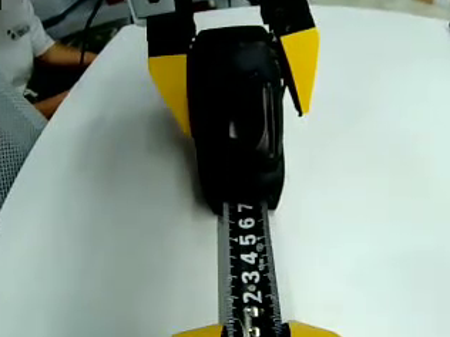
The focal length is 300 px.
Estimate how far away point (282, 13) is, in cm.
13.9
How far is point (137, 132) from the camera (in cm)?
23.5
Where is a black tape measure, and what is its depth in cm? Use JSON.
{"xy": [249, 305], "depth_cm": 12.3}
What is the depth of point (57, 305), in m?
0.135
